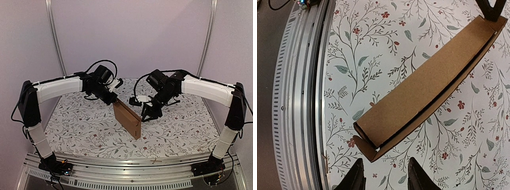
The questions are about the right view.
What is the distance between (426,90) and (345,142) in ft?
0.656

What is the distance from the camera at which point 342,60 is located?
269 millimetres

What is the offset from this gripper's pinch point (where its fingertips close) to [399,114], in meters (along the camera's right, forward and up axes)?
(0.012, 0.019, 0.036)

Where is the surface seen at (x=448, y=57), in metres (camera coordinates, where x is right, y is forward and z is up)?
(0.061, 0.115, 0.035)

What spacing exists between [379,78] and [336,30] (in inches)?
6.35

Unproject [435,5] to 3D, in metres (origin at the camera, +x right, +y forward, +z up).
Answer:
(0.128, 0.270, 0.221)

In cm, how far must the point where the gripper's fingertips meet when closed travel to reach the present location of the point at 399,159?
16.0

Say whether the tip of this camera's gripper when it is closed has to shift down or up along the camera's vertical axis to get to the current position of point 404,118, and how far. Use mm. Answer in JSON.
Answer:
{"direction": "up", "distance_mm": 32}

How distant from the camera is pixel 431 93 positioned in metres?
0.112

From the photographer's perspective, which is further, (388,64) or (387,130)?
(388,64)

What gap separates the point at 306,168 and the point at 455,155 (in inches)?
12.93

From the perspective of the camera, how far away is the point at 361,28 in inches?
10.84

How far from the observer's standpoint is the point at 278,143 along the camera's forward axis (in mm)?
257

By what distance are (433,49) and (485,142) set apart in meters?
0.230

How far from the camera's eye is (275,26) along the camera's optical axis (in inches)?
12.23

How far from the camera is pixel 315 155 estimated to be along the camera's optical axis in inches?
10.33

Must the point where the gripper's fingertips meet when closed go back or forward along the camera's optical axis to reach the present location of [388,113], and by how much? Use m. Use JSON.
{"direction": "forward", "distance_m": 0.021}

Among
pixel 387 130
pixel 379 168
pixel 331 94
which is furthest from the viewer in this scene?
pixel 331 94

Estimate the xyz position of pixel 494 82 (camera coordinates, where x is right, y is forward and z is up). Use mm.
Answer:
(250, 234, 26)

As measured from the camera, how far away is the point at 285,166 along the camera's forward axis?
0.813ft

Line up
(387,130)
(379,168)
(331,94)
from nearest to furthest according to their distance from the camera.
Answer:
(387,130)
(379,168)
(331,94)

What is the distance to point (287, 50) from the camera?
288 millimetres

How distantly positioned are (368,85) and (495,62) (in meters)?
0.302

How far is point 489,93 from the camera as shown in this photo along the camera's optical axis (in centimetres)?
23.3

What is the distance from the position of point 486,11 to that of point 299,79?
363 mm

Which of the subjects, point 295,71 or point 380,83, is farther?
point 295,71

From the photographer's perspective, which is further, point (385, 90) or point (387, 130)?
point (385, 90)
